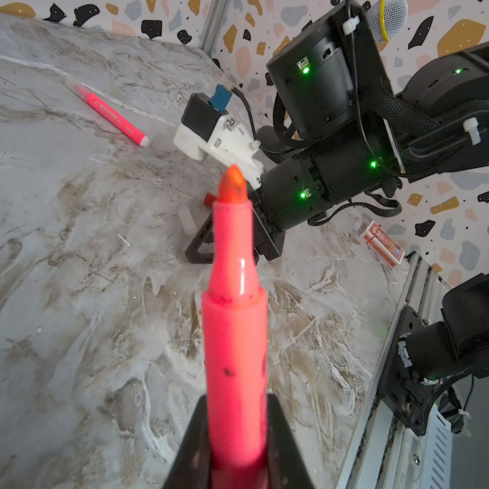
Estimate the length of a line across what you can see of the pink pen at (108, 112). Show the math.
Actual span: about 14.3 cm
Opposite edges: (66, 78), (148, 145)
Span in the image = sqrt((148 - 66)^2 + (145 - 78)^2) = 106 px
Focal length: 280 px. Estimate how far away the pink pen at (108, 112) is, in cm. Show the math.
Distance from the camera = focal length * actual span / span in the image = 280 * 14.3 / 106 = 37.8 cm
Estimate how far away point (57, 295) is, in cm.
23.3
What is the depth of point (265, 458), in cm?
6.6
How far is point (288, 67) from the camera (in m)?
0.188
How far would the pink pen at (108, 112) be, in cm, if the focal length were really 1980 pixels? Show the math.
Distance from the camera = focal length * actual span / span in the image = 1980 * 14.3 / 106 = 267.1 cm
